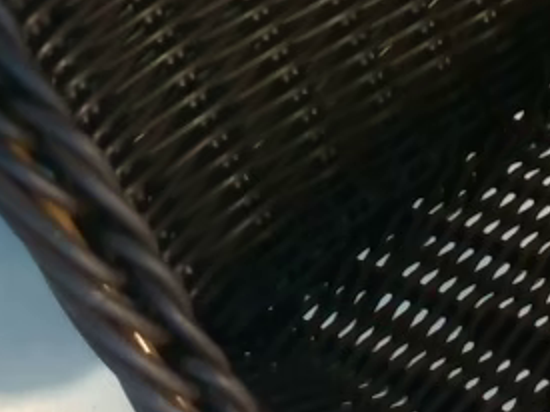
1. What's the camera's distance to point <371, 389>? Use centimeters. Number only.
23.4
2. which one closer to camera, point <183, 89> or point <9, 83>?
point <9, 83>
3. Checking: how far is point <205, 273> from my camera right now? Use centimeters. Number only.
24.7
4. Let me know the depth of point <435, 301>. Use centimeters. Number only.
24.4
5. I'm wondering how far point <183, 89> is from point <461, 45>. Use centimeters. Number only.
7.7
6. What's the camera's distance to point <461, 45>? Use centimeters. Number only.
26.4
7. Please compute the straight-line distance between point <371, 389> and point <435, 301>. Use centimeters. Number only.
2.6
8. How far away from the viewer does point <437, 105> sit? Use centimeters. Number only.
26.5
